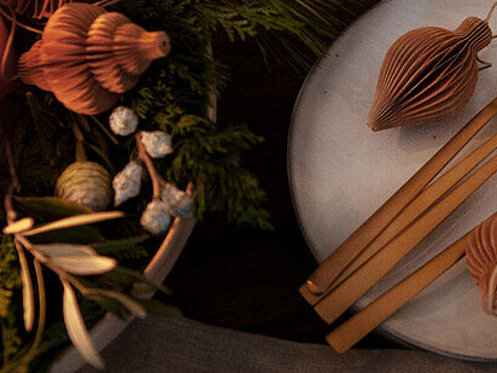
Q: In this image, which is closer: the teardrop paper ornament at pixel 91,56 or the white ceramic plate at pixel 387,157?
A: The teardrop paper ornament
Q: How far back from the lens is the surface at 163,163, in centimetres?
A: Roughly 77.1 cm
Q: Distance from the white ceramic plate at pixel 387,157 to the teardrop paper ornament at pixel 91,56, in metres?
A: Roughly 0.178 m
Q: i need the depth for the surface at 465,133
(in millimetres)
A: Roughly 853 mm
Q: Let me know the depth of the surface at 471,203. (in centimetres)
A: Roughly 84.5 cm
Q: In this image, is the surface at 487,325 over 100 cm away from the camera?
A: Nope
